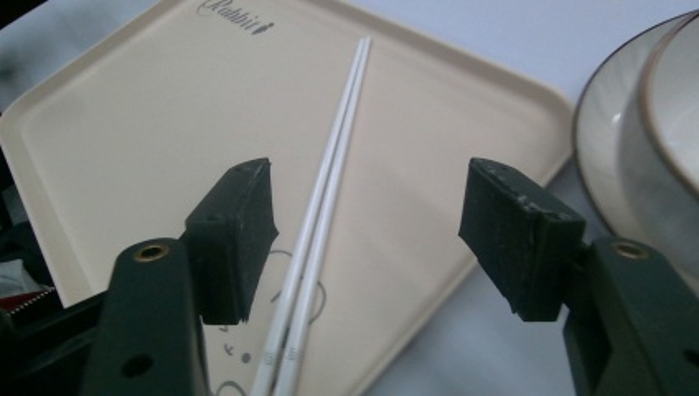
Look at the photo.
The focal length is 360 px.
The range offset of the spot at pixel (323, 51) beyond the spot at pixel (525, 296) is 180 millimetres.
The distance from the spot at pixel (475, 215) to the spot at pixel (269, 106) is 183 millimetres.
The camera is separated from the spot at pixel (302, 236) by 186 millimetres.
